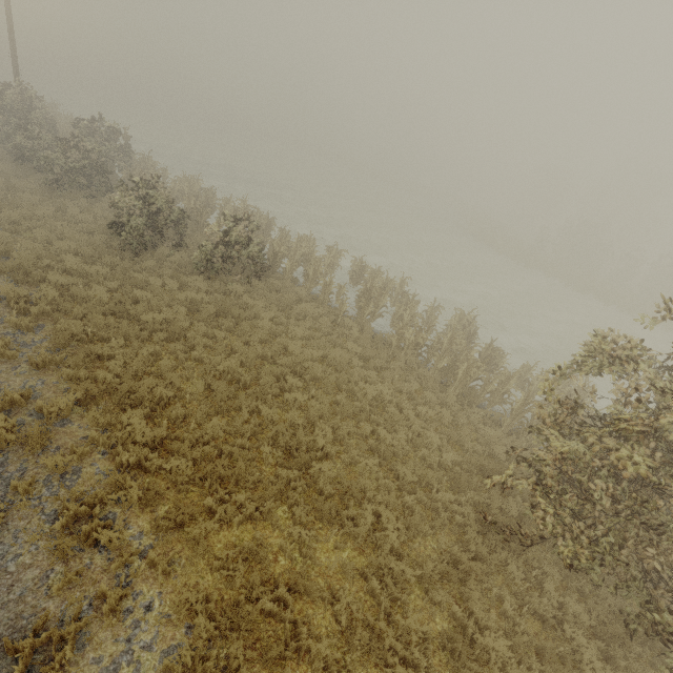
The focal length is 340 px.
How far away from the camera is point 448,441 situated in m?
9.94

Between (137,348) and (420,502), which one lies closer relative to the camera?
(420,502)

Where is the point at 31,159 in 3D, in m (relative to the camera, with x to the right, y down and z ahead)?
(-15.86, -9.20, 17.47)

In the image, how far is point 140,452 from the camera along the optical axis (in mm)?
6613

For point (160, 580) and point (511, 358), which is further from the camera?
point (511, 358)

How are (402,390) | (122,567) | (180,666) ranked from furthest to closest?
1. (402,390)
2. (122,567)
3. (180,666)

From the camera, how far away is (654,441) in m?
5.19

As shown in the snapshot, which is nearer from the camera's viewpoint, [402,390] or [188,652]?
[188,652]

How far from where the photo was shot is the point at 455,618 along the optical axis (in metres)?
6.11

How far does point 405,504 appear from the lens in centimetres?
774

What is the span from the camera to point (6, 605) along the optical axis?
4574mm

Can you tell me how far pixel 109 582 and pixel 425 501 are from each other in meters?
6.18

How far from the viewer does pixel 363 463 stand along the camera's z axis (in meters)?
7.94

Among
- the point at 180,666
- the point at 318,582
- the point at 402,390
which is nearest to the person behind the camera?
the point at 180,666

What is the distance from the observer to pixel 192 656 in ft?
15.4

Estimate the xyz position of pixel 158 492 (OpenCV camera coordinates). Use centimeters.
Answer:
(-338, 296, 639)

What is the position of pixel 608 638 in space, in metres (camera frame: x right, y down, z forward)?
(5.17, 5.75, 6.39)

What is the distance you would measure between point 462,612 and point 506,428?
6106mm
